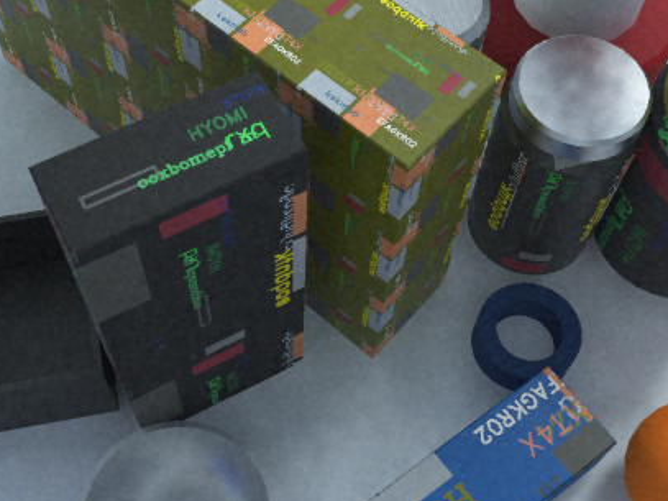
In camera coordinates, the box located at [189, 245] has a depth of 14.0 inches.
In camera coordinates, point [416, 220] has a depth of 16.1 inches.
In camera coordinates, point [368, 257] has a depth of 17.0 inches.
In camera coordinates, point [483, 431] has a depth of 18.1 inches.
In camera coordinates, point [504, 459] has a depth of 17.9 inches.
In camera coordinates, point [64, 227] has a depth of 12.8 inches.
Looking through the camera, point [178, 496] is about 18.7 inches away.
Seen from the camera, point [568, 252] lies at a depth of 20.3 inches.
